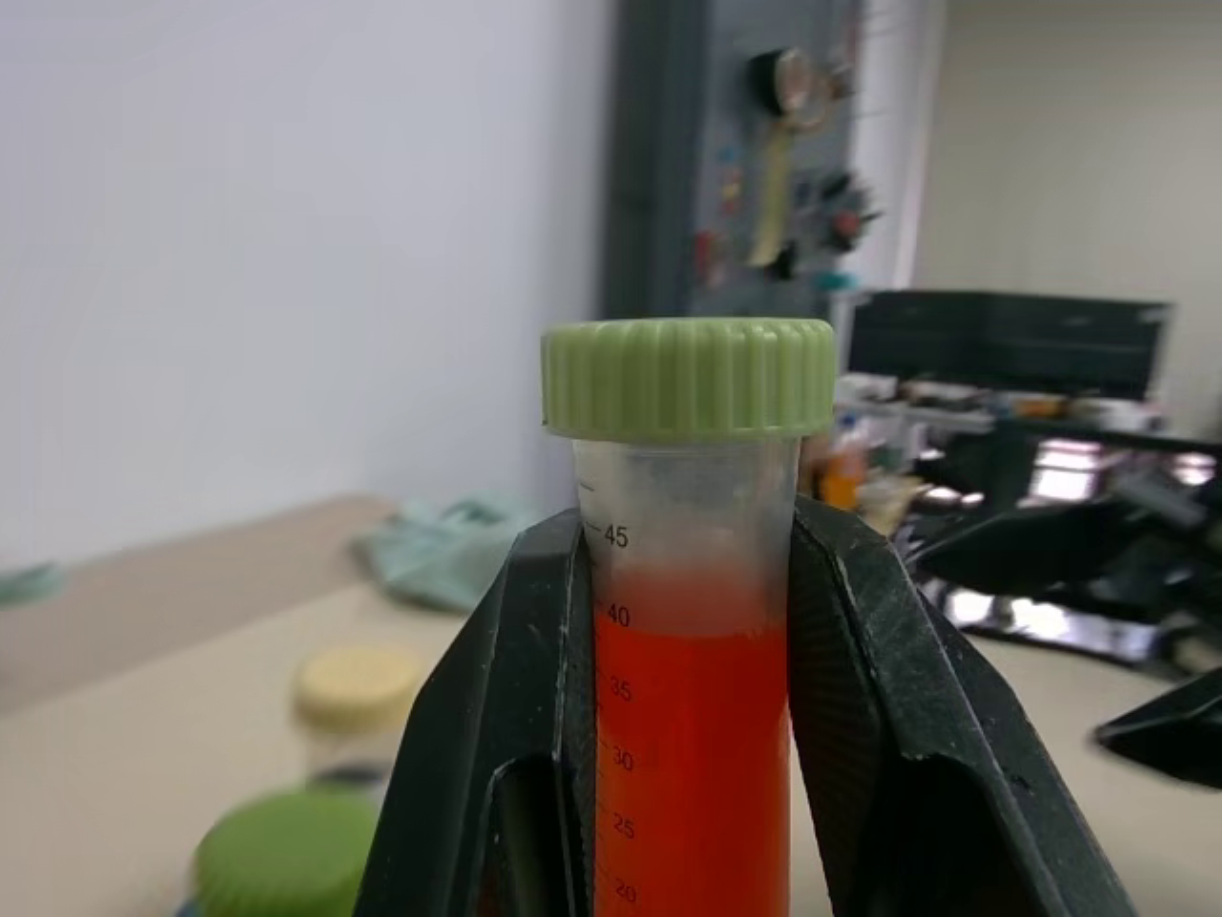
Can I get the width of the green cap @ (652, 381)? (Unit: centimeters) 1.2
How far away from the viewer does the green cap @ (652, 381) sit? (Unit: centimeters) 7.3
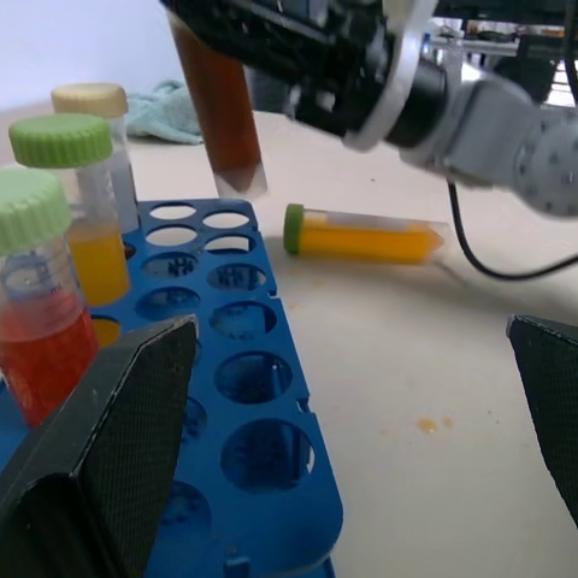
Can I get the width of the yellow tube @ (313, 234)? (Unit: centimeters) 3.1
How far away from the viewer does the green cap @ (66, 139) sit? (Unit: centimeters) 16.4
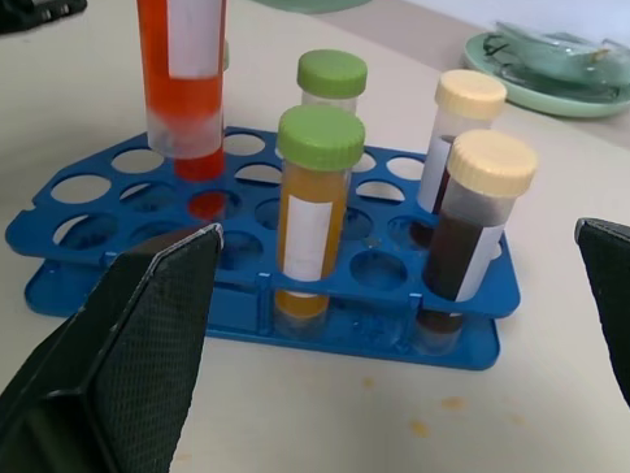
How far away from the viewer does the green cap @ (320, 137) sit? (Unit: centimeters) 18.8
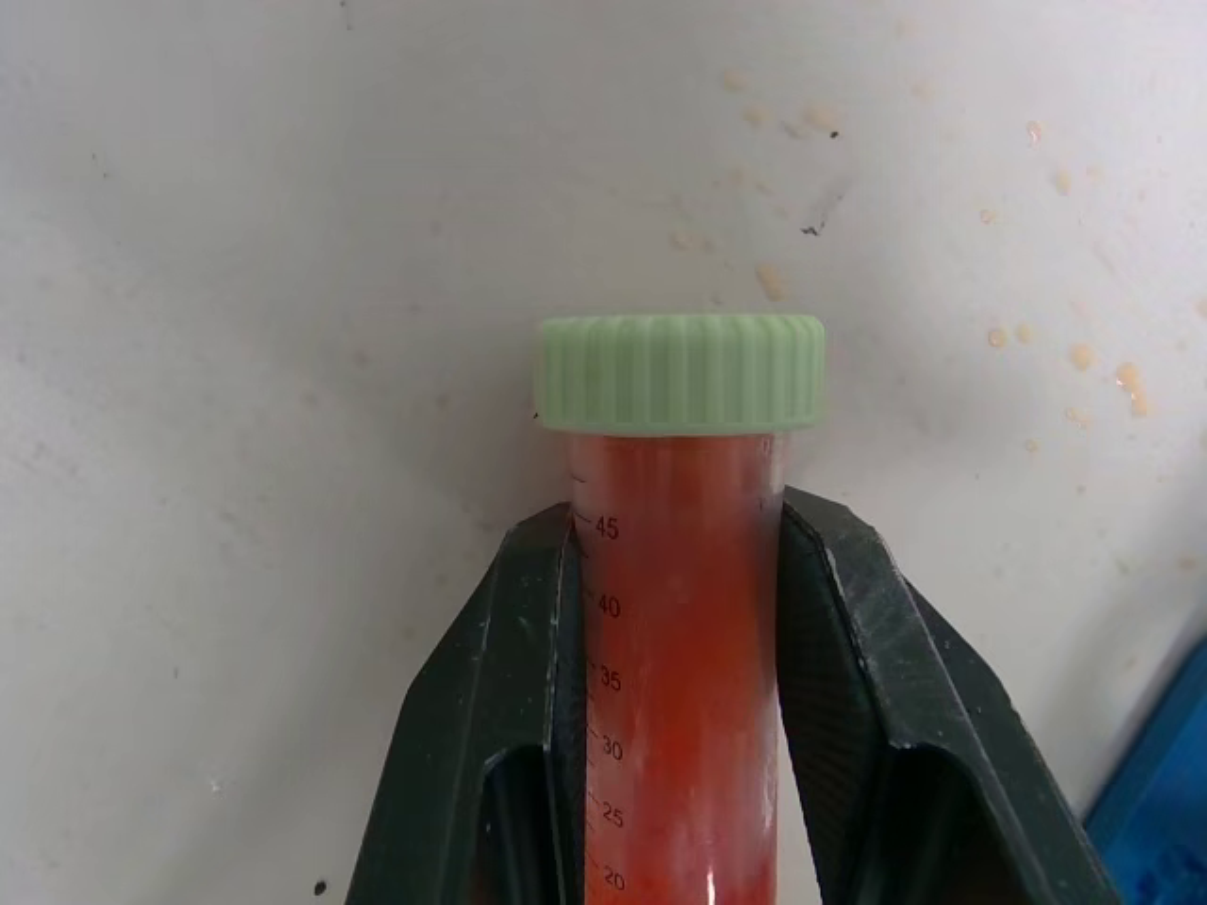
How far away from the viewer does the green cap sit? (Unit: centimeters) 7.6
